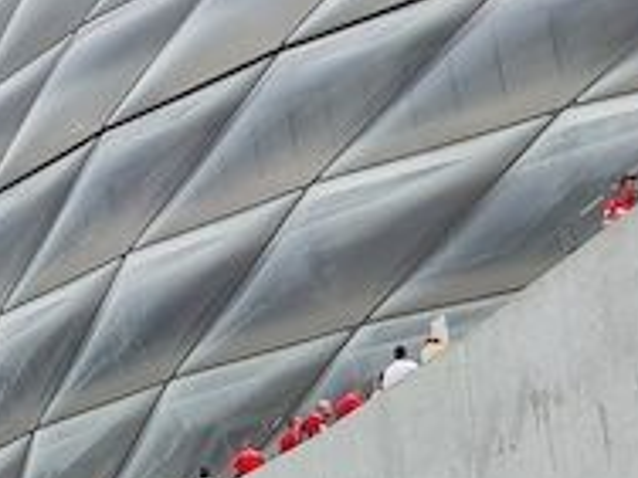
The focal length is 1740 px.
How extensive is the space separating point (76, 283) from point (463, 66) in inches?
244

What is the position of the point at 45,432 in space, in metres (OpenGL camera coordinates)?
(-3.22, -2.29, -20.47)

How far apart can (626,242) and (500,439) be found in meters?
1.41

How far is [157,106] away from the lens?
65.2 ft

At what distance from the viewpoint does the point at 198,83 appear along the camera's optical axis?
63.3 feet

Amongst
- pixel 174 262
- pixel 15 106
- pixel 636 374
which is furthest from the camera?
pixel 15 106

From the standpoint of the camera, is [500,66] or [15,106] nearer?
[500,66]

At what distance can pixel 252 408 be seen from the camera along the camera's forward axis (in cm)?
1744

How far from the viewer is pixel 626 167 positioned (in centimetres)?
1512

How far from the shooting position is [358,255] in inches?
662

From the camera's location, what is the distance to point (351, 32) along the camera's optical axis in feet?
57.9

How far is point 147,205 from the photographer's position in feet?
64.1

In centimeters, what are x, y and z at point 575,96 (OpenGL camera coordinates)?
(224, 126, -1569)

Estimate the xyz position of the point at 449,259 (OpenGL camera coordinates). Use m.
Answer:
(1.17, -0.18, -16.02)

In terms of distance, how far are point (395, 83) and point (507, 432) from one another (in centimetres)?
863

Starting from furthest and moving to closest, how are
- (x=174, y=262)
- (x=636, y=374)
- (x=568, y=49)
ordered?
1. (x=174, y=262)
2. (x=568, y=49)
3. (x=636, y=374)

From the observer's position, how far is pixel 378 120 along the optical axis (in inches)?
673

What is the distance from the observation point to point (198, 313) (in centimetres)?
1841

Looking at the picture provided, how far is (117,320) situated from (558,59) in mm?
6277

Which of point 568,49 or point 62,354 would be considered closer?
point 568,49

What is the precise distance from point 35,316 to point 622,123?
8676mm

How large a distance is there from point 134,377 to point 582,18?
6519 mm

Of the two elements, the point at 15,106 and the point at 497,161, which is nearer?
the point at 497,161
